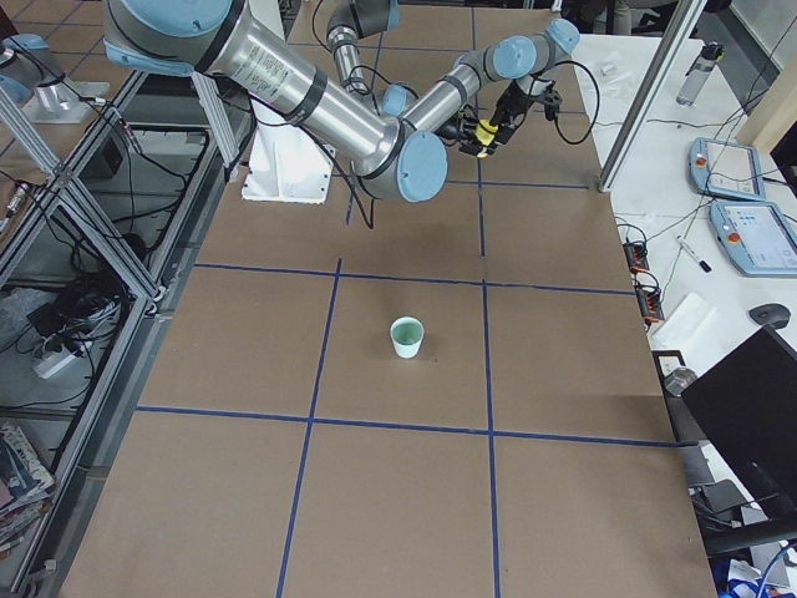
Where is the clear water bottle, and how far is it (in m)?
(712, 51), 1.743 m
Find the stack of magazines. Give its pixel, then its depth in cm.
(26, 484), 152.4 cm
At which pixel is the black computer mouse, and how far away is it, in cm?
(777, 315), 127.6 cm
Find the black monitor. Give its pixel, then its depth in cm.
(745, 401), 82.7 cm
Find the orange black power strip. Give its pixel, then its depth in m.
(645, 288), 1.300 m
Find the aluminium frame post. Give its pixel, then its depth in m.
(683, 21), 1.016 m
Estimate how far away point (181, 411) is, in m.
1.036
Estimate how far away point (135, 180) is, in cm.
254.1
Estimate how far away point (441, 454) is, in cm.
98.2
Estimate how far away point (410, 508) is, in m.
0.916
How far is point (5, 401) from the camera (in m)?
1.791
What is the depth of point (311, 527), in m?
0.901
